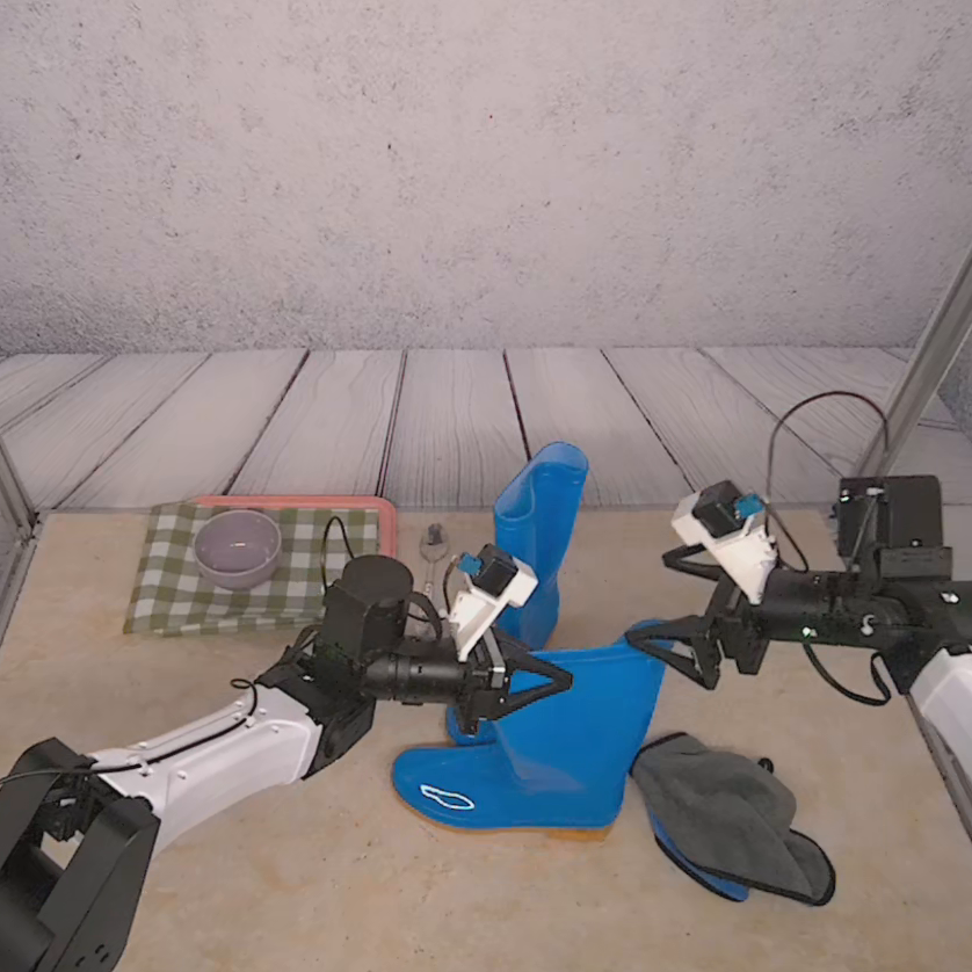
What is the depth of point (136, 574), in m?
1.158
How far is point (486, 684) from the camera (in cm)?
69.7
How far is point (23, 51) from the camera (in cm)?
82.5
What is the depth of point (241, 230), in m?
0.966
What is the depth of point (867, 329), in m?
1.055
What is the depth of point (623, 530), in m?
1.212
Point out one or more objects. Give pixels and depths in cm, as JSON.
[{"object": "purple bowl", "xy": [231, 550], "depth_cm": 114.2}]
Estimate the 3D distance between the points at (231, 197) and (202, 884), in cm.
72.0
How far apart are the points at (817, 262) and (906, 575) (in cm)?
54.3
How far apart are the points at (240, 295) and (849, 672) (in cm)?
86.0
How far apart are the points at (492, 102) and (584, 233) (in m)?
0.177
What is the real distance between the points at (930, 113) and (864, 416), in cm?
39.1
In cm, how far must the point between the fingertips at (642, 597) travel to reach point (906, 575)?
20.8
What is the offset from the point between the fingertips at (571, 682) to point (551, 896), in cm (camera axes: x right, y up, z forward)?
0.7, -23.0, 12.7
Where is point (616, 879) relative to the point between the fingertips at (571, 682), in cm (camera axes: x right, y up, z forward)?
7.6, -21.9, 14.2
